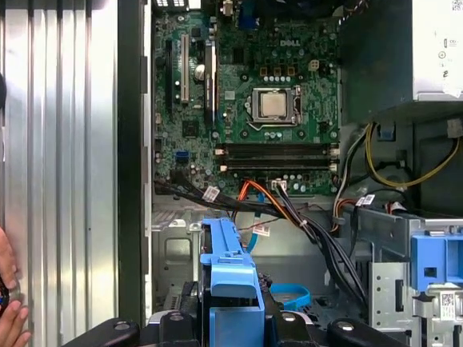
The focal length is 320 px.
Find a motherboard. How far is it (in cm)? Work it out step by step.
Position in the image: (247, 92)
Edge pixels: (155, 103), (337, 103)
Apparent size = 337 - 155 = 182 px
Real size: about 24.1 cm
Depth = focal length * real size / apparent size = 320 * 24.1 / 182 = 42.4 cm
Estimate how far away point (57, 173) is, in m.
0.435
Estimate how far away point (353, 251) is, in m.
0.353
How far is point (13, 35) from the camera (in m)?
0.435
